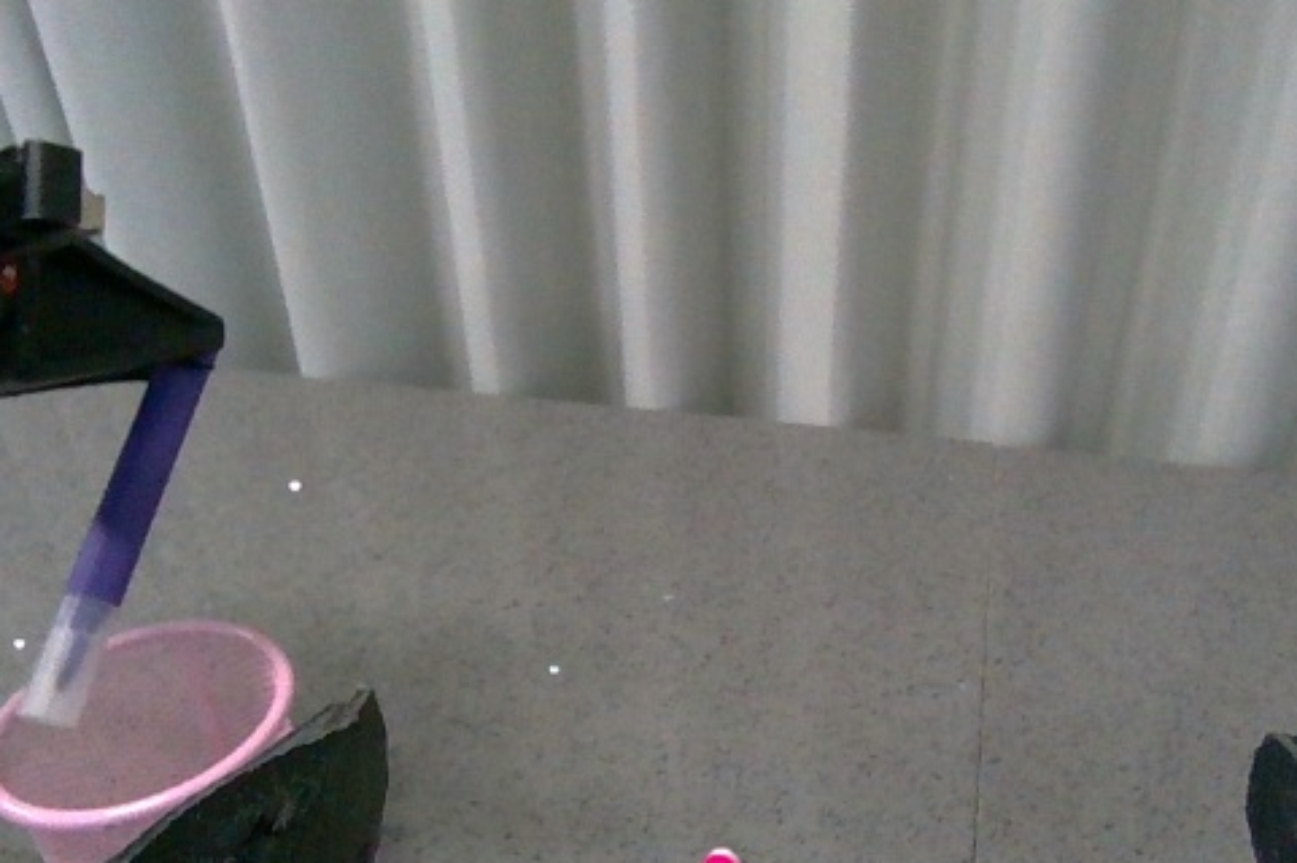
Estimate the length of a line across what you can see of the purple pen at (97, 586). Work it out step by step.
Physical span ≈ 11.6 cm
Edge pixels: (46, 721), (182, 366)
Apparent span = sqrt((182 - 46)^2 + (721 - 366)^2) = 380 px
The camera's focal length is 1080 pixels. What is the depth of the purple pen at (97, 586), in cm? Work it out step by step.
Distance from the camera = focal length * physical span / apparent span = 1080 * 11.6 / 380 = 33.0 cm
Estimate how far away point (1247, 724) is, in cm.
45.4
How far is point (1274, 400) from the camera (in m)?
0.634
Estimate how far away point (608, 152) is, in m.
0.663
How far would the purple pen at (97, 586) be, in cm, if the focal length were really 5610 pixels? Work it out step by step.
Distance from the camera = focal length * physical span / apparent span = 5610 * 11.6 / 380 = 171.3 cm
